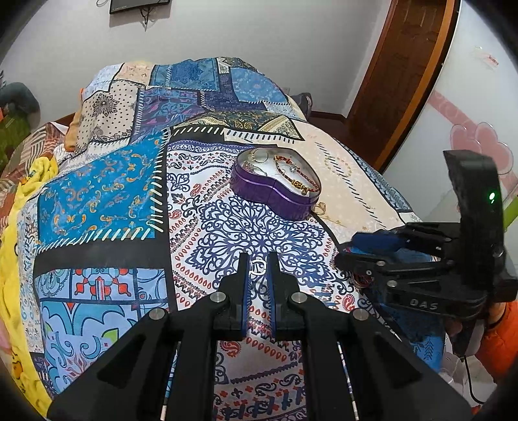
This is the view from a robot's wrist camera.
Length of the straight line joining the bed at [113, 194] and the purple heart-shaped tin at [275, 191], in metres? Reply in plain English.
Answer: Between the bed at [113, 194] and the purple heart-shaped tin at [275, 191], the distance is 0.193 m.
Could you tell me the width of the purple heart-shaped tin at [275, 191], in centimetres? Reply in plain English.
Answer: Measured across, the purple heart-shaped tin at [275, 191] comes to 9.7 cm.
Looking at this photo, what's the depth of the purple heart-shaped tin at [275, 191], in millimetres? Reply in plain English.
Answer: The purple heart-shaped tin at [275, 191] sits 202 mm from the camera.
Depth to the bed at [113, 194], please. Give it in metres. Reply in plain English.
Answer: The bed at [113, 194] is at a depth of 0.193 m.
